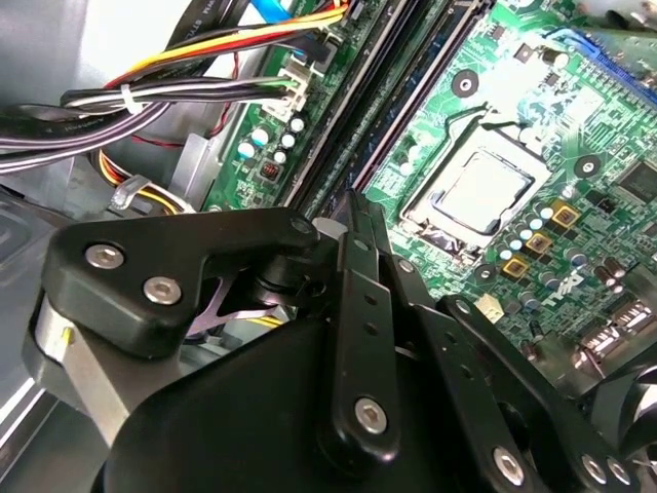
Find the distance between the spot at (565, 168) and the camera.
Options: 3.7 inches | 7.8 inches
7.8 inches
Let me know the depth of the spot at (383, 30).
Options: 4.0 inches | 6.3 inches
6.3 inches
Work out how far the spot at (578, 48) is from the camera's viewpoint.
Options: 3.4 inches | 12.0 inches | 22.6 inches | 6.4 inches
6.4 inches
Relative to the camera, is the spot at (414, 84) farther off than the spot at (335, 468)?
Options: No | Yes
Yes
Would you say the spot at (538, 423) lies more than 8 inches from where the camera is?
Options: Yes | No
No
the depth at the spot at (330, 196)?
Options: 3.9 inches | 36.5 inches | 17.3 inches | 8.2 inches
8.2 inches
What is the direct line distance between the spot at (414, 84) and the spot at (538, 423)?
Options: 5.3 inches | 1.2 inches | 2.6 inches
5.3 inches
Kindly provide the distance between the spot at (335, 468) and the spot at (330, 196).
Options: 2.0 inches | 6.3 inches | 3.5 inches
6.3 inches
